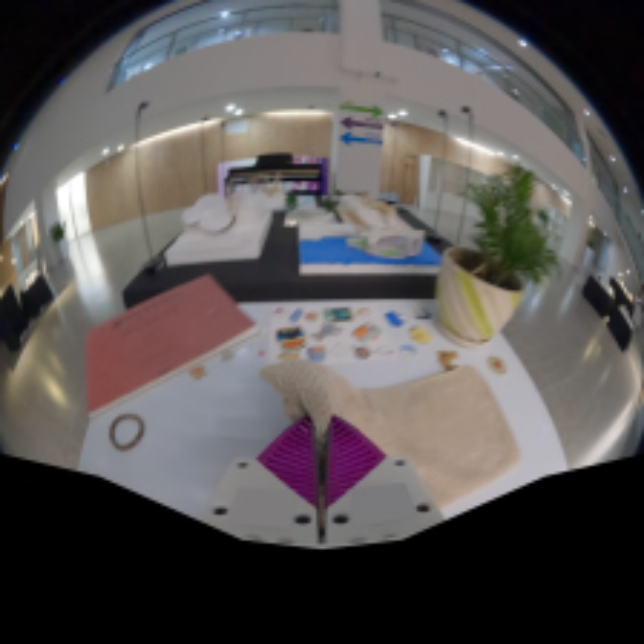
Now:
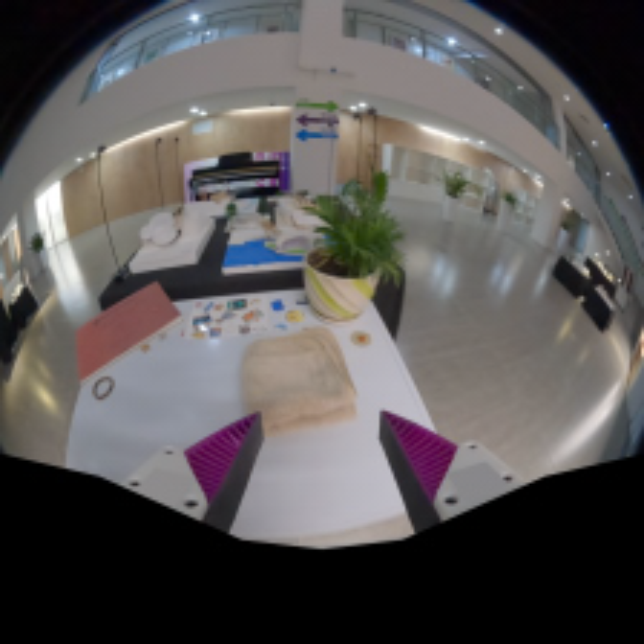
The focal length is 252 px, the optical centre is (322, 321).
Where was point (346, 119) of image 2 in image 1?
[386, 126]
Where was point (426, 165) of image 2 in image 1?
[463, 178]
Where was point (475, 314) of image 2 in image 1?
[522, 334]
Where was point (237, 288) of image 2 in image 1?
[323, 293]
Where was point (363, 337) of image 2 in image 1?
[499, 364]
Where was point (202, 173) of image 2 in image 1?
[239, 173]
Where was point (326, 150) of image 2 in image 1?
[370, 156]
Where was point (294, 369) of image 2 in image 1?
[454, 411]
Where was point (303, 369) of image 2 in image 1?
[464, 410]
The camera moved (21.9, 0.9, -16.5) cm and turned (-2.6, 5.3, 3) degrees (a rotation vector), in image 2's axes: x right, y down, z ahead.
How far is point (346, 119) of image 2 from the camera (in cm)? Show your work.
Same point in image 1: (386, 126)
Lens distortion: too large to triangulate
Estimated depth: about 404.8 cm
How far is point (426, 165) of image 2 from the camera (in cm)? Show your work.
Same point in image 1: (463, 178)
Lens distortion: too large to triangulate
Estimated depth: about 487.6 cm
